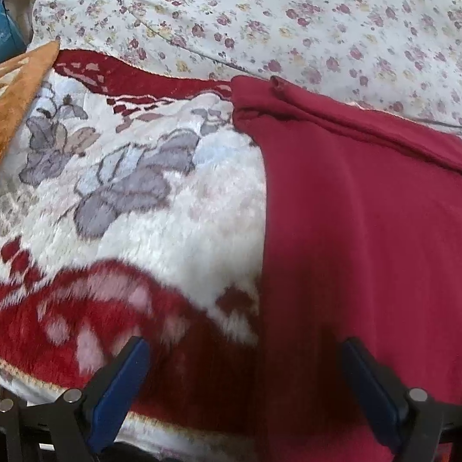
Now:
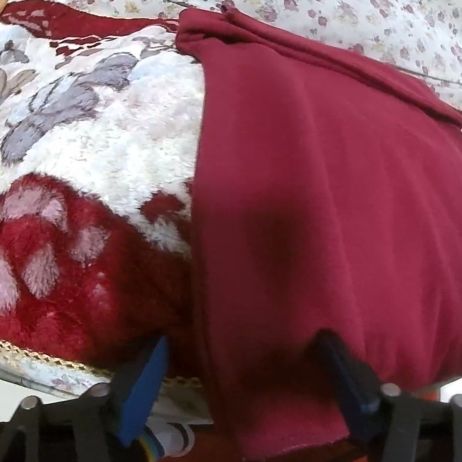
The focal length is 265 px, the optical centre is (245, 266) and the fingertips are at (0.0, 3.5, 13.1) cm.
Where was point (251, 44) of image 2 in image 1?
[302, 122]
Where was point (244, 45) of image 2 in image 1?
[296, 124]
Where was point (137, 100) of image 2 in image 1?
[206, 190]
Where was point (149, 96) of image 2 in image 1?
[216, 186]
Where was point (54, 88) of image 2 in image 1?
[121, 160]
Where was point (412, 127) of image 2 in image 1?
[449, 199]
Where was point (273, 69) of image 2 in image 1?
[324, 155]
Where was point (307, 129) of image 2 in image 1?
[356, 225]
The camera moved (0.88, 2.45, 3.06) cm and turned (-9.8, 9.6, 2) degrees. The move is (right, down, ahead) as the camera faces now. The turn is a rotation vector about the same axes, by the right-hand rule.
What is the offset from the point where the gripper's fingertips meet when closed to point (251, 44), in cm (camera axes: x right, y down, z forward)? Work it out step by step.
Match in image 1: (302, 122)
Lens distortion: too large to triangulate
Depth by eye: about 19.2 cm
Right of the camera: about 0.5 cm
Down from the camera: about -21.7 cm
From the fingertips = (right, down, depth) - fingertips = (0.5, -21.7, 19.2) - (0.0, 3.5, 13.1) = (0.5, -25.2, 6.1) cm
Would closing now pinch that exact spot? no
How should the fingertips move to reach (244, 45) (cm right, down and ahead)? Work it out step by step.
Match in image 1: (296, 124)
Lens distortion: too large to triangulate
Depth by eye: about 18.9 cm
Right of the camera: about -0.1 cm
Down from the camera: about -21.1 cm
From the fingertips = (right, down, depth) - fingertips = (-0.1, -21.1, 18.9) - (0.0, 3.5, 13.1) = (-0.1, -24.6, 5.8) cm
Would closing now pinch that exact spot? no
